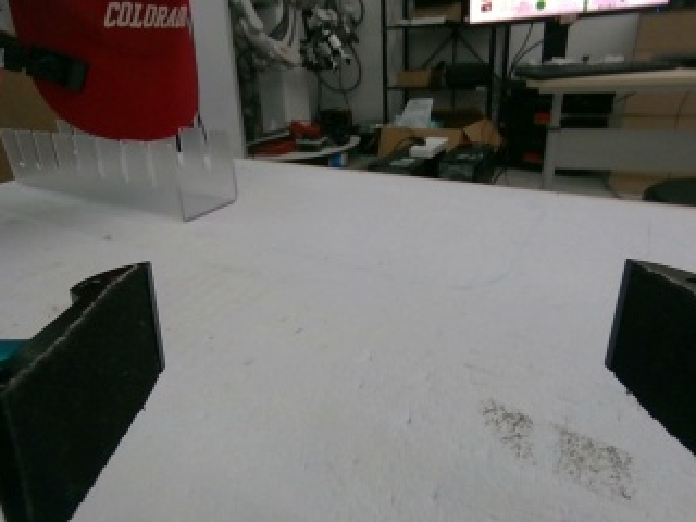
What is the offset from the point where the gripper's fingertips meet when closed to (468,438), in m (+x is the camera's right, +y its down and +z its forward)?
(0.038, 0.058, 0.060)

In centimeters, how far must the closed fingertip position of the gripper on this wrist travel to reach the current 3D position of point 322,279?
18.1

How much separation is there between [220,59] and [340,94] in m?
1.394

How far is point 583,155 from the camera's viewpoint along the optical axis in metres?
1.753

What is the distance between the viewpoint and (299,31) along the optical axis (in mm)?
3120

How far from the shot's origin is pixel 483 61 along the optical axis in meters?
3.070

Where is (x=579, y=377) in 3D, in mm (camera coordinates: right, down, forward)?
(97, 49, 200)

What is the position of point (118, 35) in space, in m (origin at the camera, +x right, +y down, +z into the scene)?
(-0.180, -0.176, 0.362)

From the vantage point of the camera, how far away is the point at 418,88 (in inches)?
125.77

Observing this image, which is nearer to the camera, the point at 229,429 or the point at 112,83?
the point at 229,429

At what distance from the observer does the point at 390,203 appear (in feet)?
1.371

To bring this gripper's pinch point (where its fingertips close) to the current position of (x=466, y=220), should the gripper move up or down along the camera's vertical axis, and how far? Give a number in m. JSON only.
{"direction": "up", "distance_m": 0.038}

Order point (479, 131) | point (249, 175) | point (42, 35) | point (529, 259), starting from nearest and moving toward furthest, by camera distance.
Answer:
1. point (529, 259)
2. point (42, 35)
3. point (249, 175)
4. point (479, 131)

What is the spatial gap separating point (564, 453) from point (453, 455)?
0.125ft

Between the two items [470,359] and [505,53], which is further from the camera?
[505,53]

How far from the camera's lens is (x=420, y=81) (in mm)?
3160

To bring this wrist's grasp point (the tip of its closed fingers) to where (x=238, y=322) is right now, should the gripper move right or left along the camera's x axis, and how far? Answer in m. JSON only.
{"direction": "left", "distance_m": 0.064}

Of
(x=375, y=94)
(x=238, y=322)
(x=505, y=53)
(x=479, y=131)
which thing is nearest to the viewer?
(x=238, y=322)

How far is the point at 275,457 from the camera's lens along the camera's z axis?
0.168 meters

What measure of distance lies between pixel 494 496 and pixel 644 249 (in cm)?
23.0

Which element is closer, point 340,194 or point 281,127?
point 340,194

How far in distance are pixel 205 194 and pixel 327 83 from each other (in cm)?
341.4

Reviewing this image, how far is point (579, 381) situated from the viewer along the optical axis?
198 millimetres

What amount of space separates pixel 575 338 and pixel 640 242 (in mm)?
137

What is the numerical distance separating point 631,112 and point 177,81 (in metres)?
2.460

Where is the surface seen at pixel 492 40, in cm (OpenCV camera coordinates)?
(86.6, -132.6, 285.1)

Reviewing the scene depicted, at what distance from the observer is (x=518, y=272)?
28.9 cm
